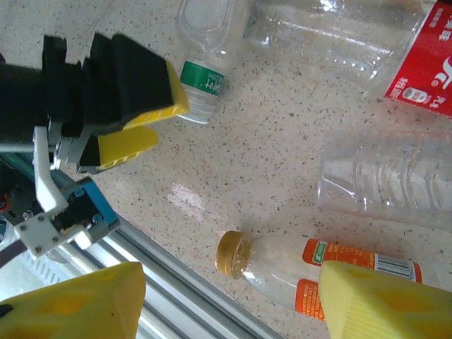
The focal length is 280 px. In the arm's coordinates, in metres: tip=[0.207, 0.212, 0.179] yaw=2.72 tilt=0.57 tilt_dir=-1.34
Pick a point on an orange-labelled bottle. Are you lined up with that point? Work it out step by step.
Orange-labelled bottle: pixel (282, 271)
Going straight down, the gripper lands at: (298, 207)
Offset right in the picture ≈ -0.004 m
Offset up in the picture ≈ -0.041 m
Picture right, in the arm's axes = (cos(yaw), sin(yaw)) = (cos(2.72), sin(2.72)) = (-0.912, 0.409)
Picture up, in the arm's axes = (-sin(yaw), cos(yaw)) = (-0.409, -0.912)
Move = offset right · picture right + offset up · picture up = -0.004 · (-0.912, 0.409) + (-0.041) · (-0.409, -0.912) = (0.020, 0.036) m
Target = tip + move = (0.207, 0.212) + (0.020, 0.036) = (0.227, 0.248) m
Distance to move = √(0.020² + 0.036²) = 0.041 m
Lined up (within 0.02 m)? 0.041 ≥ 0.02, so no
